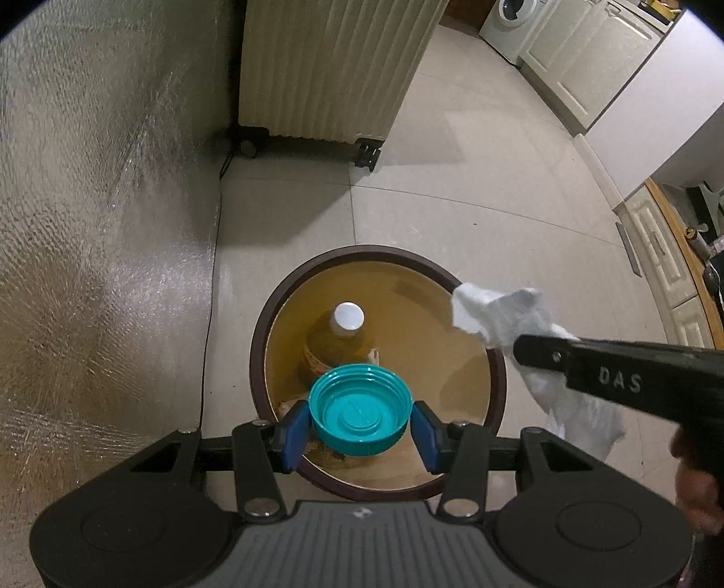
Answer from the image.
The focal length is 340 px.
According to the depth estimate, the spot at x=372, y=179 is 75 cm from the camera.
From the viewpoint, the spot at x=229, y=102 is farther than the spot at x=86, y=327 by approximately 38 cm.
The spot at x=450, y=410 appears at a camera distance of 39 cm.
